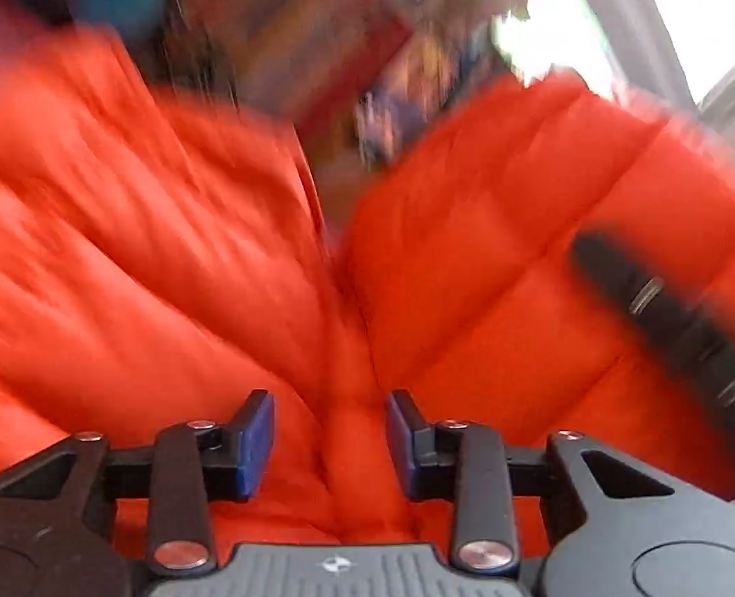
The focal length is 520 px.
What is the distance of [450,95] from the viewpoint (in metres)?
0.601

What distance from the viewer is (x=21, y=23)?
31.6cm

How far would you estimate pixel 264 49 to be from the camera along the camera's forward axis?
480mm

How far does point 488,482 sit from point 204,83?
1.566 feet

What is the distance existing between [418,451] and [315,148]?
469 millimetres

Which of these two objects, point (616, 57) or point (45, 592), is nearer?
point (45, 592)

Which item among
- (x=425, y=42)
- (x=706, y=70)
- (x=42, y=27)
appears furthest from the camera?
(x=706, y=70)

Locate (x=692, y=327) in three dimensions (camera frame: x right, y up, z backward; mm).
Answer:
(112, -11, -154)

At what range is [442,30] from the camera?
1.778 ft

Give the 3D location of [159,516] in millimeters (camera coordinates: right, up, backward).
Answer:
(-30, -32, -67)

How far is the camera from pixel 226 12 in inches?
16.92

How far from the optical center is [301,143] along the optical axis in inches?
20.77

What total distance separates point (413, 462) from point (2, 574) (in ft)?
0.268

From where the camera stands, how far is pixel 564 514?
0.078m

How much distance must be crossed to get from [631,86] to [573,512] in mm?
944

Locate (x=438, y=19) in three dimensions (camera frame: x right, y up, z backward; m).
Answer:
(0.085, 0.319, -0.532)

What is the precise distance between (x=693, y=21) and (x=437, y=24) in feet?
2.023

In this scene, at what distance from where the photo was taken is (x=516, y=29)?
57.5cm

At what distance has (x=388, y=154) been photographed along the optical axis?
579mm

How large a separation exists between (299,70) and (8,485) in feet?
1.677

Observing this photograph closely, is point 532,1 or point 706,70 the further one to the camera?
point 706,70

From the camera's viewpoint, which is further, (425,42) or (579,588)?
(425,42)

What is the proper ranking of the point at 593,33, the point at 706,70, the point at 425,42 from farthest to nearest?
1. the point at 706,70
2. the point at 593,33
3. the point at 425,42
